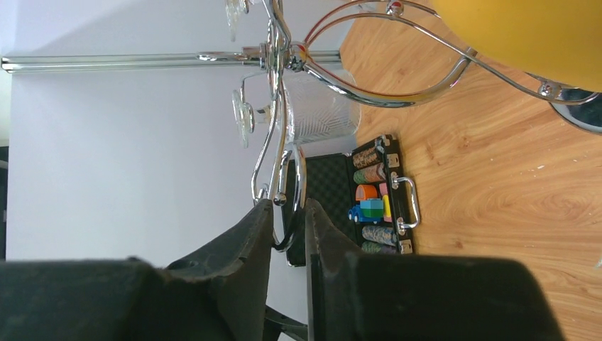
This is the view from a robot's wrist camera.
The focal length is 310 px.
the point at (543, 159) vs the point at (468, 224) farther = The point at (468, 224).
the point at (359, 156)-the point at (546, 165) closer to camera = The point at (546, 165).
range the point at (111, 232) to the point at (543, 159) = 92.6 centimetres.
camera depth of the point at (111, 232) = 80.8 centimetres.
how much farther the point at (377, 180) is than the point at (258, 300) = 58.6 centimetres.
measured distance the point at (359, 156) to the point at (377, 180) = 9.3 centimetres.
